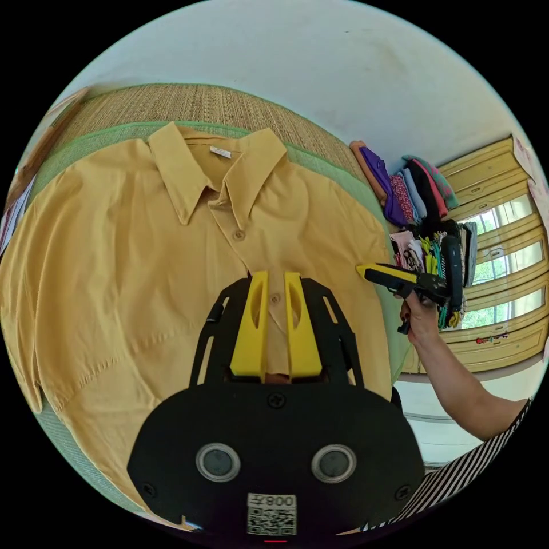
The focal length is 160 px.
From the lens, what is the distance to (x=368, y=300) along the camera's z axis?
0.395m

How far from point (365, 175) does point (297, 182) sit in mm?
664

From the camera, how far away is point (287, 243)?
0.277m

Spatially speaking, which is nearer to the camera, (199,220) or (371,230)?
(199,220)

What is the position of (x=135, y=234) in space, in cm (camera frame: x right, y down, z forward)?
(-18.0, -5.8, 15.2)

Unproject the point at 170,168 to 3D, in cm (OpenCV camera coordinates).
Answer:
(-16.6, -17.3, 18.0)

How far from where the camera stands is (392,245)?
2.190 ft

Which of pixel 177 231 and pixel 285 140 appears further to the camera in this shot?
pixel 285 140

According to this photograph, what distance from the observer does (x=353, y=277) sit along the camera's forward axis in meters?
0.382

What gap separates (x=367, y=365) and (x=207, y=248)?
450 millimetres

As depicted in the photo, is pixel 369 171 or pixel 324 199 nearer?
pixel 324 199

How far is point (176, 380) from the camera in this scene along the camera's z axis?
0.157 m

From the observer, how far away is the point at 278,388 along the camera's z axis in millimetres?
51

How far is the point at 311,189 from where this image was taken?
0.365 meters

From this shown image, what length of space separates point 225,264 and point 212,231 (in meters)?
0.053

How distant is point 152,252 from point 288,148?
1.479 feet

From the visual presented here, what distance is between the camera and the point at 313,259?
0.315 m

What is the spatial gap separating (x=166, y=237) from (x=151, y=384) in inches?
7.48

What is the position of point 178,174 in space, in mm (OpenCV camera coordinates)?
(-151, -162, 186)

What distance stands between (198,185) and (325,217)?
29.8 centimetres

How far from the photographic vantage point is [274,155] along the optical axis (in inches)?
10.57

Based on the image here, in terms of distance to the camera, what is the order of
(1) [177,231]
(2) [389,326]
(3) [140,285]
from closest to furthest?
(3) [140,285], (1) [177,231], (2) [389,326]

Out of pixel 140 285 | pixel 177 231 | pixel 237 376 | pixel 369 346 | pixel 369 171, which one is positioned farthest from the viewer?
pixel 369 171
